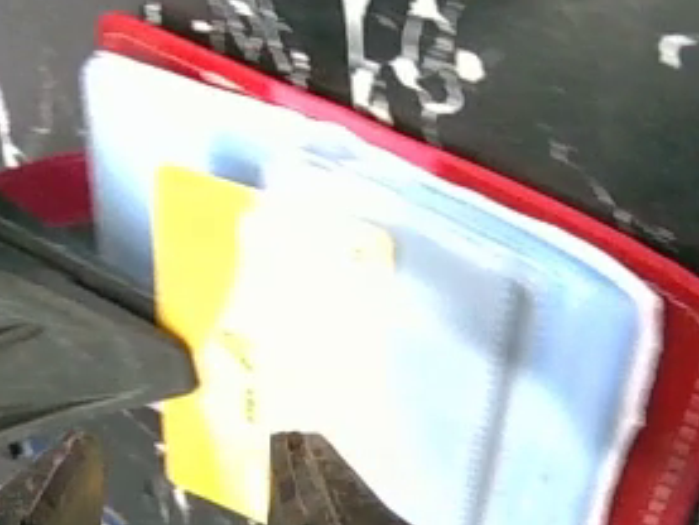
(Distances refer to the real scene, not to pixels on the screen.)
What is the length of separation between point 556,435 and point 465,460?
0.024m

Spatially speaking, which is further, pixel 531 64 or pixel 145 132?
pixel 145 132

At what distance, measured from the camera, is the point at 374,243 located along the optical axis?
0.177 m

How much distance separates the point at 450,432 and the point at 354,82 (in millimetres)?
66

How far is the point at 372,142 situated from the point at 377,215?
0.014m

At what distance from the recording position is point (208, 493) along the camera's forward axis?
0.229 meters

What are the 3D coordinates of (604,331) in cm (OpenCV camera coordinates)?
(3.7, 1.0, 14.9)

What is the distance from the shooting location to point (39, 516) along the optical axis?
10.2 cm

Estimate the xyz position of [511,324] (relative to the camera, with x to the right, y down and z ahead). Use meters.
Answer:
(0.025, 0.010, 0.162)

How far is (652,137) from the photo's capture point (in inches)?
5.67

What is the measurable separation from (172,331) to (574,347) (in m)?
0.093

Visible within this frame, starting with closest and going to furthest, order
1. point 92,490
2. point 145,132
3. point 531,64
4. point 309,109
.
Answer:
point 92,490, point 531,64, point 309,109, point 145,132

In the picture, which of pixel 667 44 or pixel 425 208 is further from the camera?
pixel 425 208

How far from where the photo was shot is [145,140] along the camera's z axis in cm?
22.0

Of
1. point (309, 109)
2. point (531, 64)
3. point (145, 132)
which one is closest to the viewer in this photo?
point (531, 64)

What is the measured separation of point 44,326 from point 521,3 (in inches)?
4.58

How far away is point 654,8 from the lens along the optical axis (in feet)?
0.450

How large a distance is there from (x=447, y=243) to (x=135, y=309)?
0.263 feet

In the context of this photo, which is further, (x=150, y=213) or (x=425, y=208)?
(x=150, y=213)

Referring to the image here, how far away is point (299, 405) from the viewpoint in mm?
203

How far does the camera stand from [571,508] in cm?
16.5

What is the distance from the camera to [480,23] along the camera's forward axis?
0.521ft

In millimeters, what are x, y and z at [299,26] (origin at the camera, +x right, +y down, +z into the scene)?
(-10, -44, 189)
